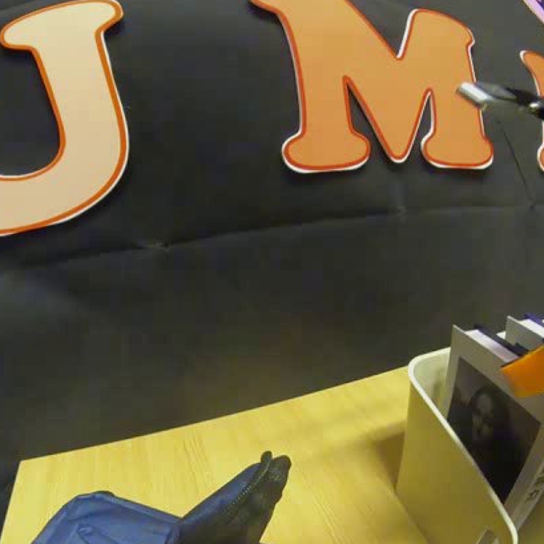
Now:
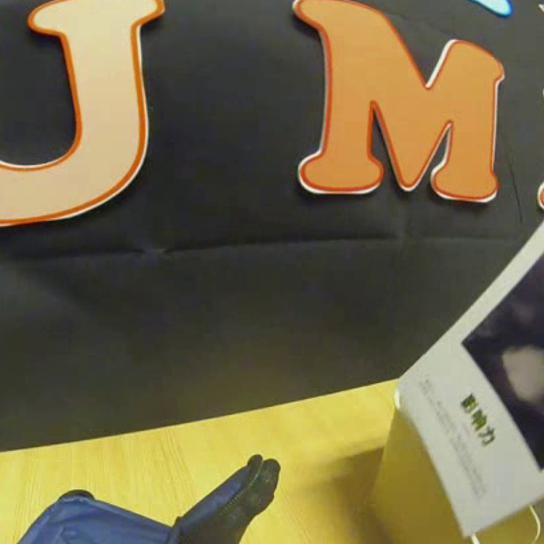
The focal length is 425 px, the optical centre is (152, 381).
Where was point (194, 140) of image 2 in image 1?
[174, 134]
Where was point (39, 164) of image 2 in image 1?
[29, 172]
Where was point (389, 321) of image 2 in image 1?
[402, 300]
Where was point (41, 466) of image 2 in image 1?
[66, 470]
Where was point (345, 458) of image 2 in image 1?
[371, 443]
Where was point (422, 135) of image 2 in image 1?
[403, 105]
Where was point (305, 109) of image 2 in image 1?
[278, 93]
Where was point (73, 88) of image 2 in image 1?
[51, 97]
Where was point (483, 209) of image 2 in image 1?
[483, 176]
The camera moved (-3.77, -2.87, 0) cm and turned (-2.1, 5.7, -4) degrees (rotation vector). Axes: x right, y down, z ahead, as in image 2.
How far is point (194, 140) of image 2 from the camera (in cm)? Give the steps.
In image 1: (174, 134)
Lens distortion: too large to triangulate
Depth ~ 38.7 cm
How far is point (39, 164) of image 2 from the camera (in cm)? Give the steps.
In image 1: (29, 172)
Lens distortion: too large to triangulate
Depth ~ 38.9 cm
